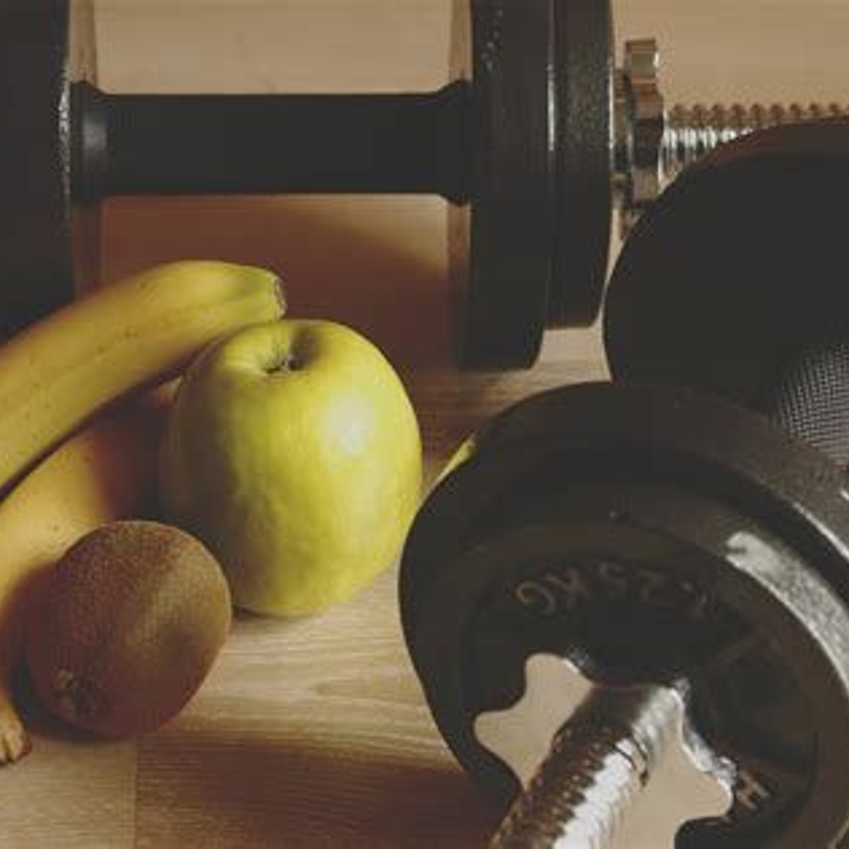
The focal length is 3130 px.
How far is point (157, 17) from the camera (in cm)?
107.5
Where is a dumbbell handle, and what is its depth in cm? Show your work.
Position in the image: (270, 143)
Edge pixels: (73, 143), (468, 143)
Size in the image = 468 - 73 = 395 px
Physical size ≈ 11.7 cm
Depth = focal length × physical size / size in the image = 3130 × 11.7 / 395 = 92.7 cm
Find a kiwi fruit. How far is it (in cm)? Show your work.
Position in the image: (127, 627)
Edge pixels: (68, 721), (189, 535)
Size in the image = √((189 - 68)² + (721 - 535)²) = 222 px
Physical size ≈ 5.9 cm
Depth = focal length × physical size / size in the image = 3130 × 5.9 / 222 = 83.2 cm
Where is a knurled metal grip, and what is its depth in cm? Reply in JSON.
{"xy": [834, 393], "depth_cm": 83.6}
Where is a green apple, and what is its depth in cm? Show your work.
Position in the image: (294, 463)
Edge pixels: (280, 323), (307, 613)
Size in the image = √((307 - 280)² + (613 - 323)²) = 291 px
Physical size ≈ 8.0 cm
Depth = focal length × physical size / size in the image = 3130 × 8.0 / 291 = 86.0 cm
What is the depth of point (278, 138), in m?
0.93
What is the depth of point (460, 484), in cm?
77.1
